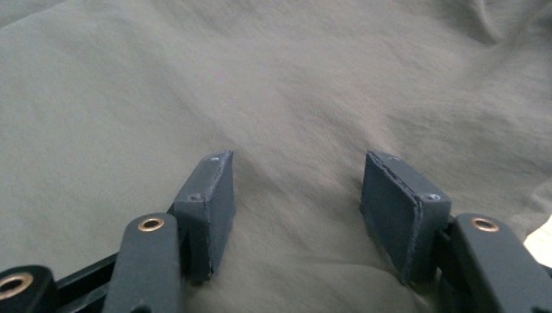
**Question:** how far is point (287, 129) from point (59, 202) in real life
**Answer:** 120 millimetres.

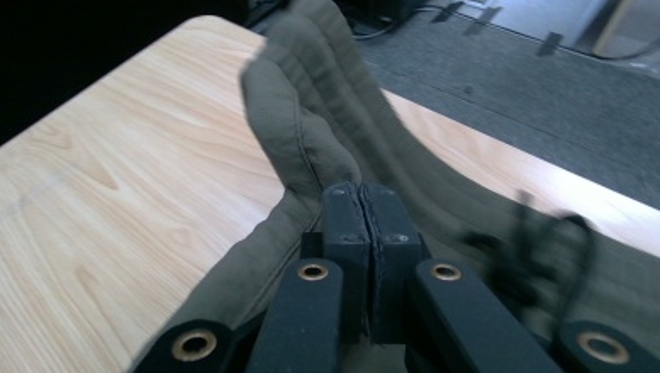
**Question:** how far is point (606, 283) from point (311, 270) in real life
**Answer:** 194 millimetres.

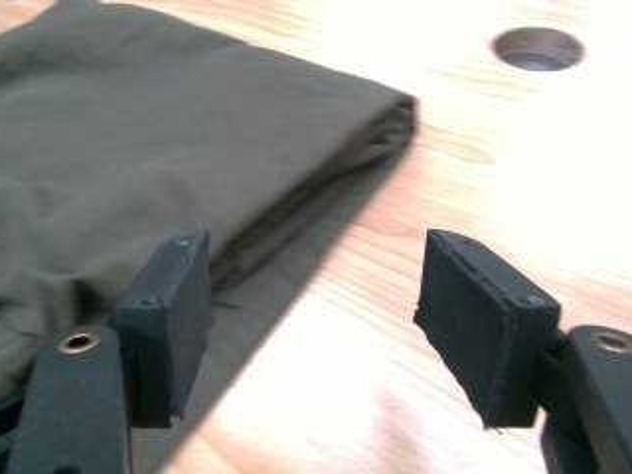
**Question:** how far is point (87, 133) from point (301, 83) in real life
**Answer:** 119 millimetres.

